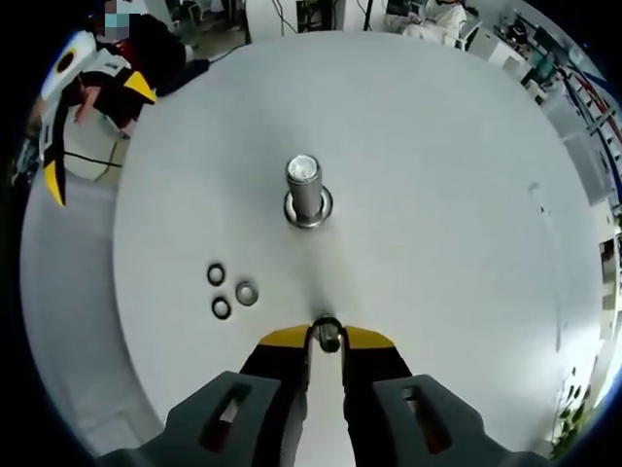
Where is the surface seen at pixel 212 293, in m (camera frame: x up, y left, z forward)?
(-0.045, 0.087, 0.151)

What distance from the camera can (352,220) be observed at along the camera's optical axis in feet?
0.542

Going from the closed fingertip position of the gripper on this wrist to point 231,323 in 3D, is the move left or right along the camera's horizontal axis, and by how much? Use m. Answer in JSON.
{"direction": "left", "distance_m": 0.073}

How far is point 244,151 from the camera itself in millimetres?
183

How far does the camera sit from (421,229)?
0.164m

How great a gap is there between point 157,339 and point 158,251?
0.289 ft

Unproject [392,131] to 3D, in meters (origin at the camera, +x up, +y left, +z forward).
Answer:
(0.114, -0.079, 0.189)

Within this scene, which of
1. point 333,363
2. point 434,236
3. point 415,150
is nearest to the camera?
point 333,363

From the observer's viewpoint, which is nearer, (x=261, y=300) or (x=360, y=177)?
(x=261, y=300)

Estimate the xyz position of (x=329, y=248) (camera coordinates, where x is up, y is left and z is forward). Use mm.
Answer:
(-8, -9, 160)

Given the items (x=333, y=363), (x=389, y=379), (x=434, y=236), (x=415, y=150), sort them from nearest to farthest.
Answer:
(x=389, y=379) < (x=333, y=363) < (x=434, y=236) < (x=415, y=150)

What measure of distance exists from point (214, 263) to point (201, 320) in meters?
0.052

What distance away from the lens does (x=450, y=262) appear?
0.514 ft

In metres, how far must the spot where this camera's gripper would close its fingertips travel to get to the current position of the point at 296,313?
0.031

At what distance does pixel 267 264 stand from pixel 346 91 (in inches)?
8.57

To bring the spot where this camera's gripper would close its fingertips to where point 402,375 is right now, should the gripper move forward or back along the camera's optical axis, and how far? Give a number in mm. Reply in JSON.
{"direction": "back", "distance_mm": 64}

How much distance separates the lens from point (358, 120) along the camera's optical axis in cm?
19.2

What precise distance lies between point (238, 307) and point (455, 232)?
0.202 metres

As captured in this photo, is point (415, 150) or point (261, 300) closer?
point (261, 300)

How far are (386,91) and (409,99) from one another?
32mm

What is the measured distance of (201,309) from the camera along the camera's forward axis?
0.484ft

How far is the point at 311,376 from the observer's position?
136 millimetres

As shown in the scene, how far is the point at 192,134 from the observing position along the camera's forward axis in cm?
19.2

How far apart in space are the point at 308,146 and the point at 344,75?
146 mm

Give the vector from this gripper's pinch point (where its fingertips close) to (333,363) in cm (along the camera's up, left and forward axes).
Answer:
(-3.4, -0.8, 1.3)

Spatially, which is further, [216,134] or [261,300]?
[216,134]

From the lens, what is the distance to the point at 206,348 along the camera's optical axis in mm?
139
